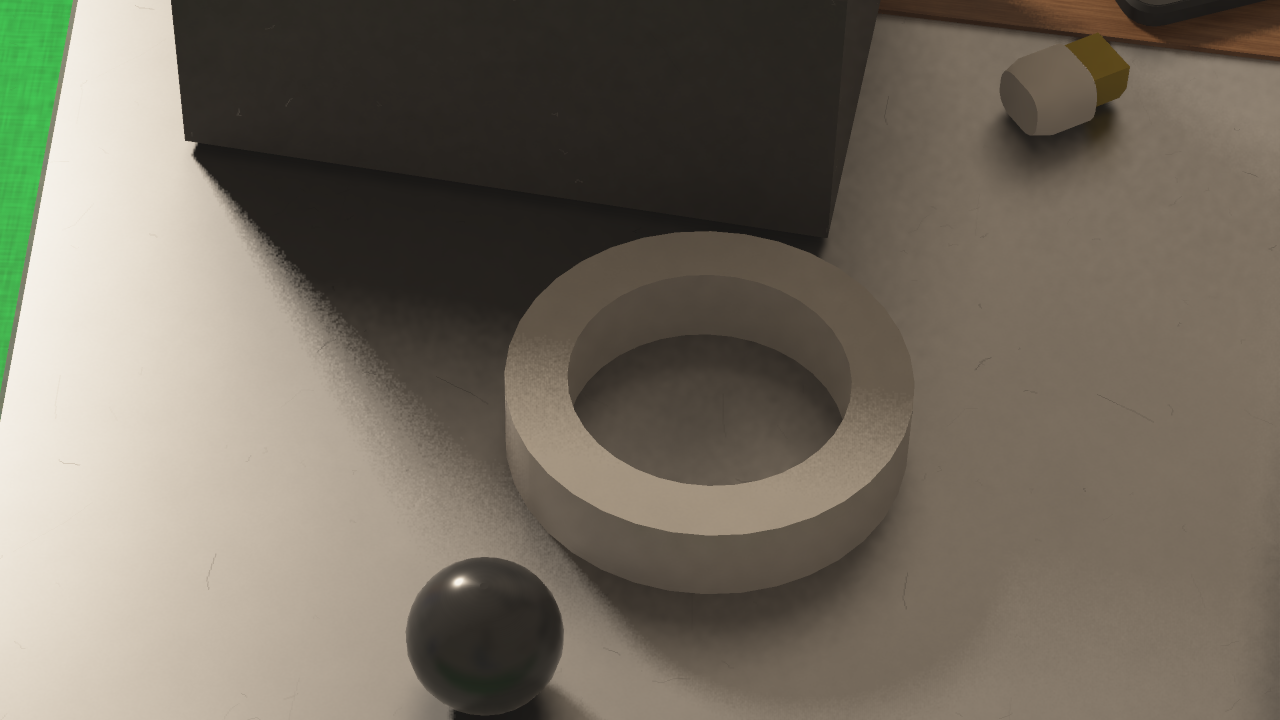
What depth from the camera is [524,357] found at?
0.970 metres

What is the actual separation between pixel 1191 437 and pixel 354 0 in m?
0.259

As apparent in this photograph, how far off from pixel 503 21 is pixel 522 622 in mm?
187

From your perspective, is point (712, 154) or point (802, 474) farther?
point (712, 154)

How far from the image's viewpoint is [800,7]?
0.971 meters

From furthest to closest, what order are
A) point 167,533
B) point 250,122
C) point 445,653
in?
point 250,122
point 167,533
point 445,653

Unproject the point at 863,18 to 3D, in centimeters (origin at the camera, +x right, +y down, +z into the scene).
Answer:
(6.4, -9.8, 103.9)

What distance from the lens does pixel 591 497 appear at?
93.7cm

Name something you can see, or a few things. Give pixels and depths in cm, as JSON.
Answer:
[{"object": "plug", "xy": [1062, 85], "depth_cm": 105.4}]

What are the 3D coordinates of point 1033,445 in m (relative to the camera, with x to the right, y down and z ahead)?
(0.107, 0.023, 0.985)

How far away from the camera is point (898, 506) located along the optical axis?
0.969m

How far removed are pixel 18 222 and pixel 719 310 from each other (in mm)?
1026

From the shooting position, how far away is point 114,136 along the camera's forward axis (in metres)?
1.058

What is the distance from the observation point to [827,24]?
973mm

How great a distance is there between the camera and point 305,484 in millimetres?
970

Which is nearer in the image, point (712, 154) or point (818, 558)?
point (818, 558)

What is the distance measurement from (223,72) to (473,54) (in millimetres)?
76

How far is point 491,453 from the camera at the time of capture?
0.979 meters
